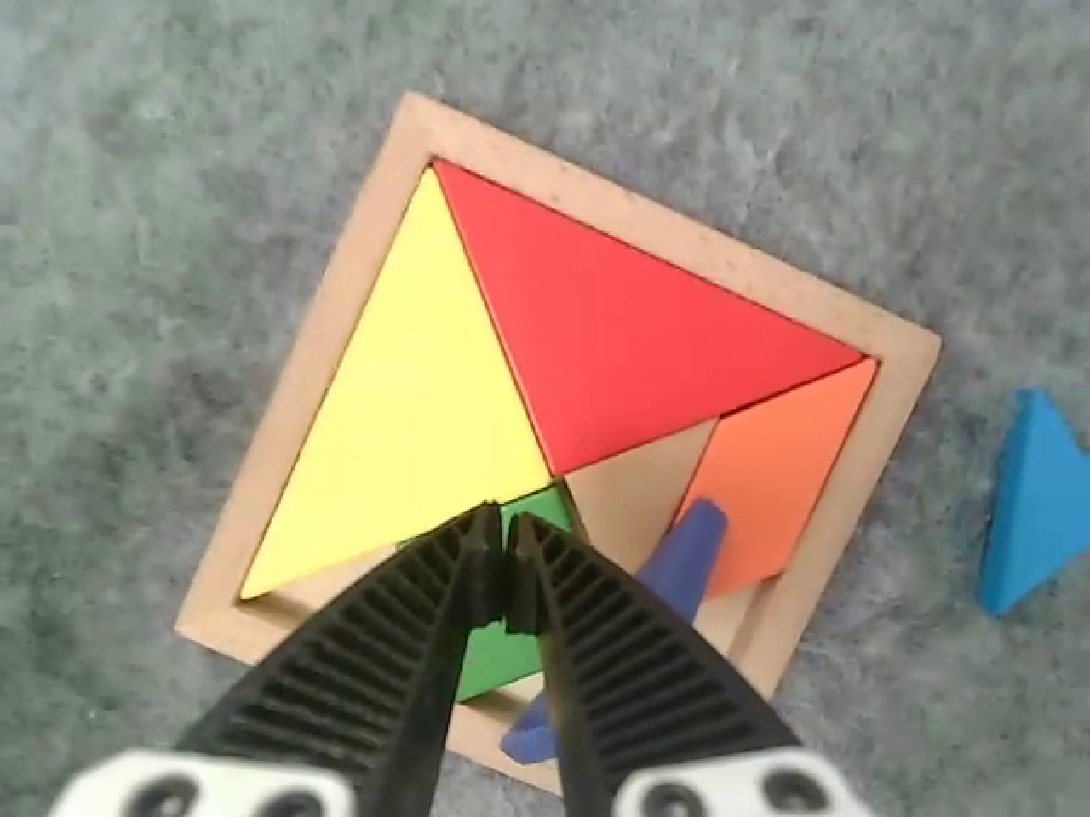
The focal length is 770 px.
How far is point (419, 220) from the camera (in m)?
0.16
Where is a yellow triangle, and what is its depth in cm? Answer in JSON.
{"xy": [409, 426], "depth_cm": 16.0}
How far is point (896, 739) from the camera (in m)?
0.17
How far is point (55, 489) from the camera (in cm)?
17.2
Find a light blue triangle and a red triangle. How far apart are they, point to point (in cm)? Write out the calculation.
Light blue triangle: at (1031, 502), depth ≈ 16.3 cm
Red triangle: at (631, 341), depth ≈ 15.9 cm
Difference across the image ≈ 9.1 cm
Depth difference = 16.3 - 15.9 = 0.4 cm
Total distance = √(difference across the image² + depth difference²) = √(9.1² + 0.4²) = 9.1 cm
